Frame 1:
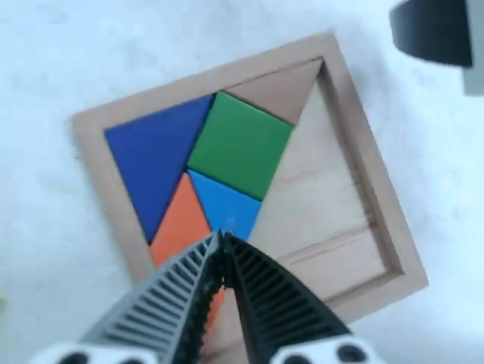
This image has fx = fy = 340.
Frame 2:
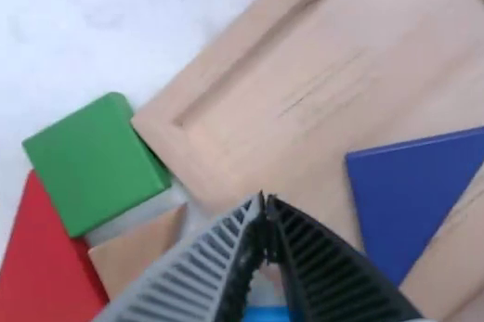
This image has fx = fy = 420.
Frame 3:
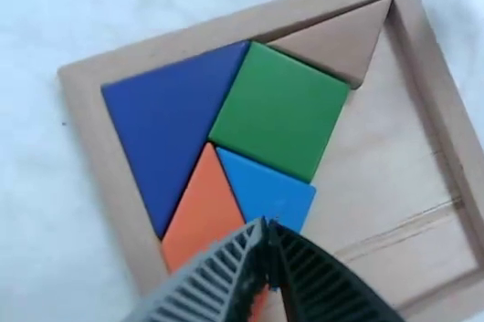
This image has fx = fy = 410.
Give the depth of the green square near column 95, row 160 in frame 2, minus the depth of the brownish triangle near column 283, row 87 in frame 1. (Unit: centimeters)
-2.3 cm

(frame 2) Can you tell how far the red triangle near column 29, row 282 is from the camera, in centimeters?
13.4 cm

